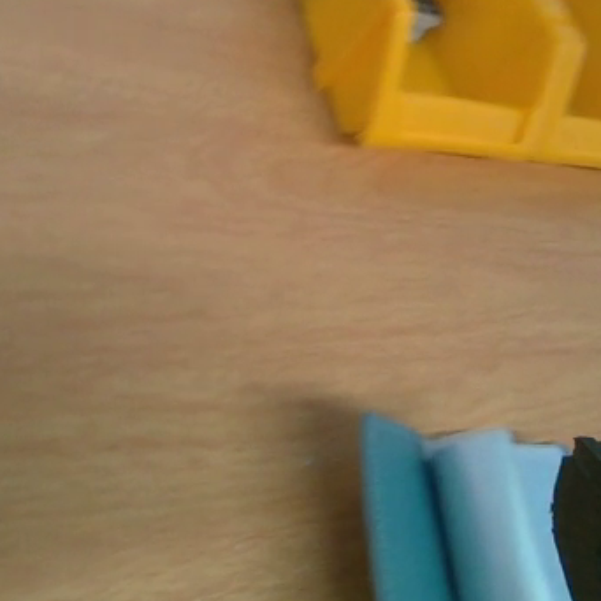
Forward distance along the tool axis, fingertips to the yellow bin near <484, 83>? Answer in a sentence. Measured along the approach axis, the fingertips are short of the yellow bin near <484, 83> by 34 centimeters.
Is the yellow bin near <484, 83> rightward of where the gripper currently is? Yep.
